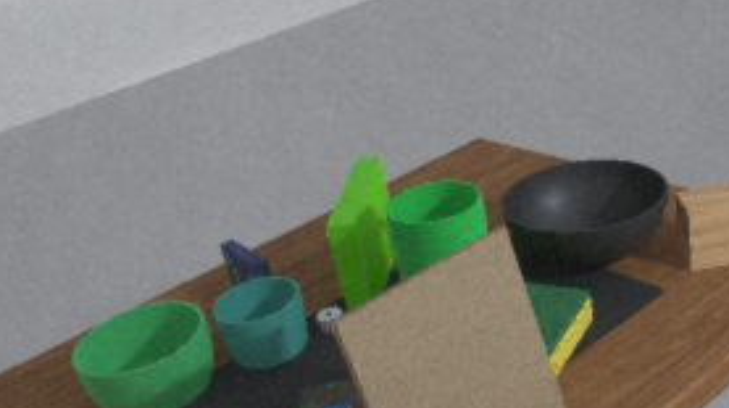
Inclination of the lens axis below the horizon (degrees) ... 23
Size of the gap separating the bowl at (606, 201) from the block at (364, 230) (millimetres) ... 123
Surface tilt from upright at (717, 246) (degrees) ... 0
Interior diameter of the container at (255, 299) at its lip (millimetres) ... 74
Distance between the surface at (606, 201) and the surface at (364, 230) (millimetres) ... 256
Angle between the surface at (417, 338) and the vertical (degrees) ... 14
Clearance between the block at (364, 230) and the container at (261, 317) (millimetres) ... 38
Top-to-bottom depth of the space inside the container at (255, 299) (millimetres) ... 48
